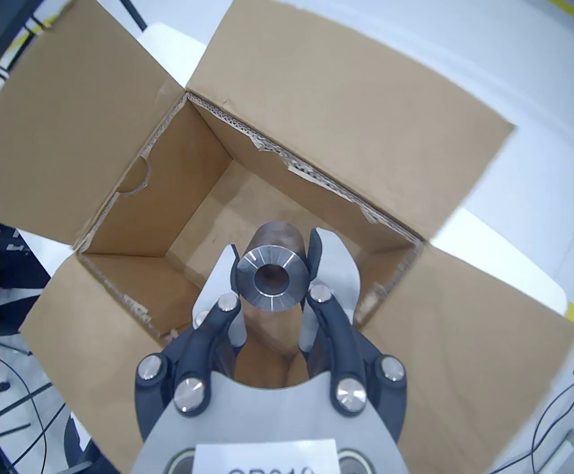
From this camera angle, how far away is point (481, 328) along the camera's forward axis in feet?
0.547

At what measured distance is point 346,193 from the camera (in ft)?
0.682

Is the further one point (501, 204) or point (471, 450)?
point (501, 204)

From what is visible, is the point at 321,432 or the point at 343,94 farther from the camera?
the point at 343,94

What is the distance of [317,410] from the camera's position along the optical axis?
0.183 feet

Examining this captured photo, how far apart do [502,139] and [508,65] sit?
1.479 meters

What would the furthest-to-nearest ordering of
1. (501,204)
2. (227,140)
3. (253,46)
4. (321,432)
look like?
(501,204) → (227,140) → (253,46) → (321,432)

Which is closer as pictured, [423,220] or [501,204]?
[423,220]

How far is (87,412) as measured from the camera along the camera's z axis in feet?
0.646

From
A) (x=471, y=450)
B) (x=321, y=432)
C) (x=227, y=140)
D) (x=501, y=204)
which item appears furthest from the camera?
(x=501, y=204)

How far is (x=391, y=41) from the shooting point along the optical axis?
3.453ft

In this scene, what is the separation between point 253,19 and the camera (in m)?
0.213

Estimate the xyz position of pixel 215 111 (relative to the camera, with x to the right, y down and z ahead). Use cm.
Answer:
(-7.8, -13.7, 23.4)

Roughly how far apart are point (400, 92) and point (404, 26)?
1.416 metres

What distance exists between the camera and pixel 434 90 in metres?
0.179

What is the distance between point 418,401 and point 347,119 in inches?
9.66

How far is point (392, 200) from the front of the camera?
0.194m

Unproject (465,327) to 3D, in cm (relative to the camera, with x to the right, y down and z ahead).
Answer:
(14.6, 7.4, 16.9)

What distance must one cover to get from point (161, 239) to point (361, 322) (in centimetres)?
32.6

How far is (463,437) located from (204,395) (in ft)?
0.717

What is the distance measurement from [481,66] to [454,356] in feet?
4.992

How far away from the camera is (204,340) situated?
0.072 meters

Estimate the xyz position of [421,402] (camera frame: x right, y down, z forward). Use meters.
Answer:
(0.107, 0.131, 0.164)
